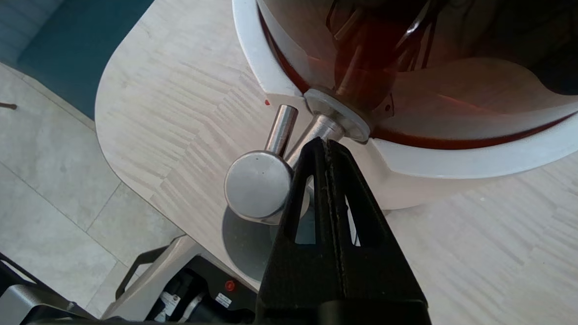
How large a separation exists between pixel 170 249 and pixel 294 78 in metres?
0.911

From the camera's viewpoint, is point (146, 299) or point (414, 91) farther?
point (146, 299)

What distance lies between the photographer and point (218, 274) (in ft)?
2.926

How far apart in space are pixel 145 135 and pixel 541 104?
0.425 meters

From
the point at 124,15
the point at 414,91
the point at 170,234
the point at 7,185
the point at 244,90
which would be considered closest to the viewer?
the point at 414,91

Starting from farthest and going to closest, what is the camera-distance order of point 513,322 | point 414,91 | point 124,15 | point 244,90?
point 124,15
point 244,90
point 513,322
point 414,91

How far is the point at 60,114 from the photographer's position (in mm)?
1425

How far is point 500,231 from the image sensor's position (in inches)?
12.82

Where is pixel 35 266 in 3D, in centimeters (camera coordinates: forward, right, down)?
(130.0, -105.2, 43.1)

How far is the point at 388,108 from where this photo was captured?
0.113 meters

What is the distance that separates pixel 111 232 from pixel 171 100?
106.6 cm

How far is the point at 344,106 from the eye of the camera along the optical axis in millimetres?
125

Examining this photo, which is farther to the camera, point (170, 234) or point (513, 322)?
point (170, 234)

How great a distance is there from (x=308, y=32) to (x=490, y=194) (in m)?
0.321

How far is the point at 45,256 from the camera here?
130.1cm

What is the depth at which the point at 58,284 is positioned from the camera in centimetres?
126.1

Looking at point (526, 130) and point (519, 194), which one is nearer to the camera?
point (526, 130)

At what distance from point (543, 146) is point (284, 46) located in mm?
111

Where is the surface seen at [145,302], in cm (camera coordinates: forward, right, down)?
(89.6, -41.2, 40.1)

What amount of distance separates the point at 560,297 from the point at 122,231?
1341 millimetres

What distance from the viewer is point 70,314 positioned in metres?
0.463

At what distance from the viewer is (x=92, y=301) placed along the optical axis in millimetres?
1217

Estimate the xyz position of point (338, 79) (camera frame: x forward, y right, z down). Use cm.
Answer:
(11.4, 1.8, -3.0)
